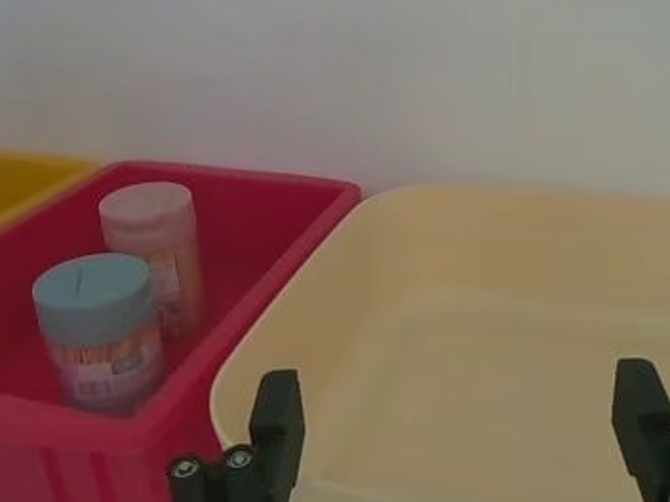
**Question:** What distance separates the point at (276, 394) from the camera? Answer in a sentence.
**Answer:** It's 16.5cm away.

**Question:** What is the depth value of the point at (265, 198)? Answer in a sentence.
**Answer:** I'd estimate 49.0cm.

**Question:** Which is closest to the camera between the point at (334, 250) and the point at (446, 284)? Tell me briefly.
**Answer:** The point at (334, 250), I think.

